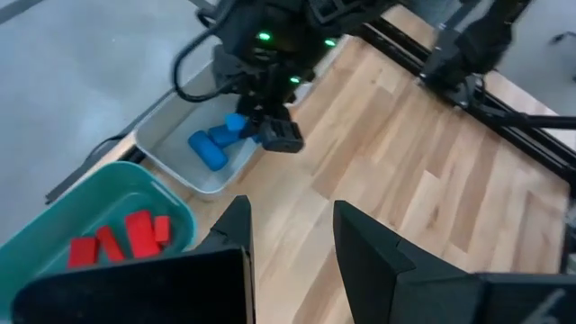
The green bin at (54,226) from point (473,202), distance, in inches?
26.6 in
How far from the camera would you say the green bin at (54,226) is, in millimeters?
343 mm
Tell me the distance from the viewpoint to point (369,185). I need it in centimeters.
52.0 cm
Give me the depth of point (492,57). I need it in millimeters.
534 mm
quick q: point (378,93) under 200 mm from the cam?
no
